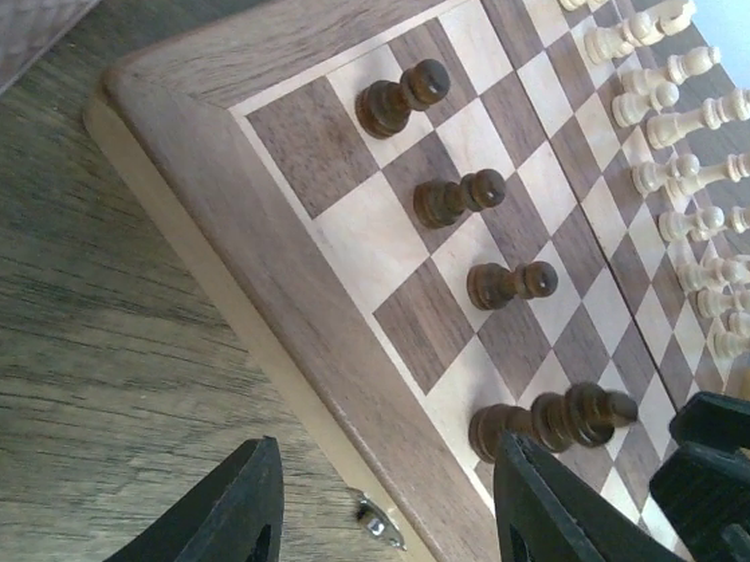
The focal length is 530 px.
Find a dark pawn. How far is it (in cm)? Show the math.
Location: (385, 105)
Edge pixels: (360, 120), (449, 76)
Span in pixels = sqrt((449 - 360)^2 + (120 - 76)^2) = 99 px
Physical span ≈ 2.8 cm
Distance = focal length * physical span / span in pixels = 530 * 2.8 / 99 = 15.0 cm
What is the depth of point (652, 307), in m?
0.255
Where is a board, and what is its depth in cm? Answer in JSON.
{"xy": [251, 164], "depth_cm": 12.9}
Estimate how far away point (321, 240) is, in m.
0.139
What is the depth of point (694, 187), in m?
0.285
